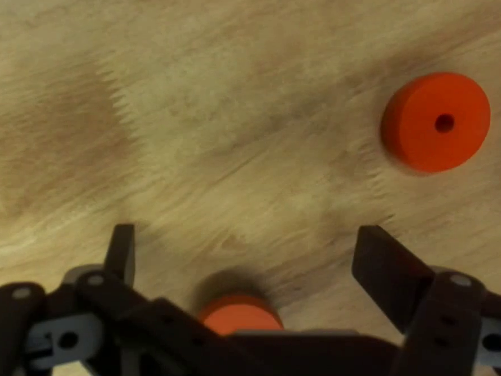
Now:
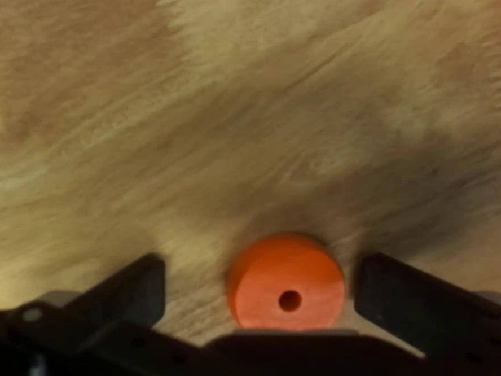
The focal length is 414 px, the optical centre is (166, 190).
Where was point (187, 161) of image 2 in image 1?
[142, 233]
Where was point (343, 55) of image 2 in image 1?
[257, 158]
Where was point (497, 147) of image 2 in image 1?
[379, 224]
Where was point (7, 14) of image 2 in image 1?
[9, 129]
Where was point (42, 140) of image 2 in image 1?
[32, 218]
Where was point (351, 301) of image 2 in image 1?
on the gripper
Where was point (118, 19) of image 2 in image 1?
[90, 132]
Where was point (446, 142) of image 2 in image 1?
[339, 221]
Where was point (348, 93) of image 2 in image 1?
[263, 185]
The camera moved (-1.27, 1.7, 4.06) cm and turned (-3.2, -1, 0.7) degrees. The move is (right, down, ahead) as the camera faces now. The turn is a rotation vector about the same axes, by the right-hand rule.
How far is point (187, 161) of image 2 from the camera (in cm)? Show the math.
Match in image 1: (142, 233)
Lens distortion: small
With the camera's turn undone = (142, 233) rotated by (3.2, 1, -0.7) degrees = (150, 210)
Disparity in y = 210 - 161 = 49 px
Pixels from centre = 210 - 190 = 20 px
Depth = (focal length * move down - pixels from centre * move ahead) / disparity = (414 * 1.7 - 20 * 4.06) / 49 = (703.8 - 81.2) / 49 = 622.6 / 49 = 12.7 cm
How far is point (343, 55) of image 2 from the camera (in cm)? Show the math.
Match in image 1: (257, 158)
Lens distortion: small
With the camera's turn undone = (257, 158) rotated by (3.2, 1, -0.7) degrees = (265, 133)
Disparity in x = 265 - 343 = -78 px
Pixels from centre = 265 - 166 = 99 px
Depth = (focal length * move right - pixels from centre * move ahead) / disparity = (414 * (-1.27) - 99 * 4.06) / (-78) = (-525.78 - 401.94) / (-78) = -927.72 / (-78) = 11.9 cm
